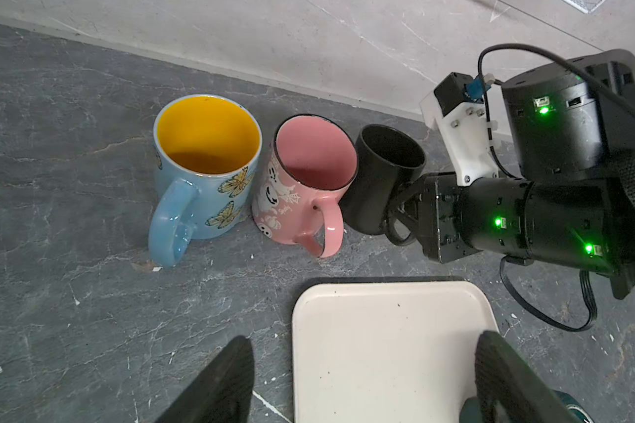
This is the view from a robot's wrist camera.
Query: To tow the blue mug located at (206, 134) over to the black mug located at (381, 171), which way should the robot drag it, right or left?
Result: right
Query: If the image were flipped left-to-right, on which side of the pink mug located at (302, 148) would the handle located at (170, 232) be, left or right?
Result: right
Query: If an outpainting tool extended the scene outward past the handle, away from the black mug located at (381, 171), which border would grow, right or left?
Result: left
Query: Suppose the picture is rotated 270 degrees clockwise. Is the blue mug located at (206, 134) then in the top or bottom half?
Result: bottom
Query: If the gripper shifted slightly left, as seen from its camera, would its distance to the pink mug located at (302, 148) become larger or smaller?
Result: smaller
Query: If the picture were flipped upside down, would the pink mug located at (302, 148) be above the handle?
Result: no
